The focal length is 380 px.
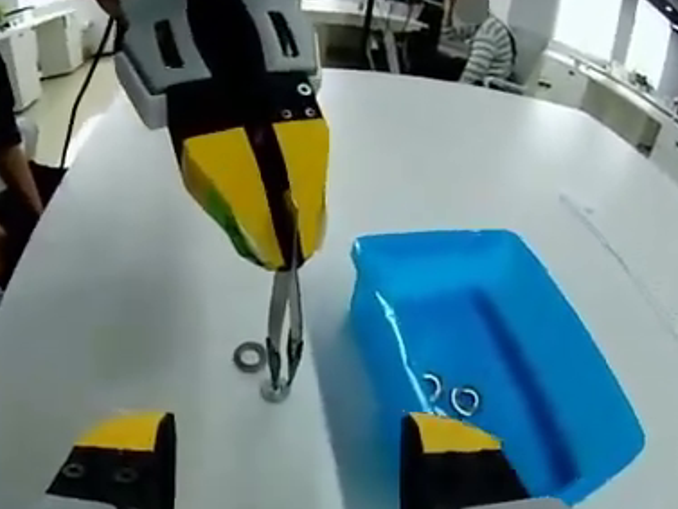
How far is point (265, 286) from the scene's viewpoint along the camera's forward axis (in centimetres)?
24.5

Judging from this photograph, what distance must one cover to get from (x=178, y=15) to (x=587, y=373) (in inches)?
10.31

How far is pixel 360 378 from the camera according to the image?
20.4 centimetres

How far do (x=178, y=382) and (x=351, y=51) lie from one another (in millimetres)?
2738

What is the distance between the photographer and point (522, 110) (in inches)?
27.93

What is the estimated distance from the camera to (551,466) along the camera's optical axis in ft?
0.553

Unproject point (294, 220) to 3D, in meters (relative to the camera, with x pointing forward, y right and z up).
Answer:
(0.120, -0.014, 0.011)

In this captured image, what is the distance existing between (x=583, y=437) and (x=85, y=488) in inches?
9.08

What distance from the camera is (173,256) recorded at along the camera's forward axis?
0.825 feet

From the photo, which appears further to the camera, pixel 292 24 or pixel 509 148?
pixel 509 148

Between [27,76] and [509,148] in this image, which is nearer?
[509,148]

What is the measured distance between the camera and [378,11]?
180.5cm

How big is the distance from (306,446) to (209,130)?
149mm

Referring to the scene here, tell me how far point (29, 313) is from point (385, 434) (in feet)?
0.763

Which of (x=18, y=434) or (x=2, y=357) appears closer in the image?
(x=18, y=434)

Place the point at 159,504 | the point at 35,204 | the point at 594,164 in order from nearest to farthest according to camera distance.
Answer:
the point at 159,504, the point at 594,164, the point at 35,204

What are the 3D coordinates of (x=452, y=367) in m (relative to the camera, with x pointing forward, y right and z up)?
(0.215, 0.069, -0.068)

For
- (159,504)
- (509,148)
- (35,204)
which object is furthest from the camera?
(35,204)

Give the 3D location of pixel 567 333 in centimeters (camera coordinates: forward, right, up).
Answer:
(19.3, 13.6, -4.6)

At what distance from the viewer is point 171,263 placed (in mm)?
246

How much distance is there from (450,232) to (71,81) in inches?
157.09

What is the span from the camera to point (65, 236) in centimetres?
24.6

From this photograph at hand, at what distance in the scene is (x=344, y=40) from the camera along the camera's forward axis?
2424 mm
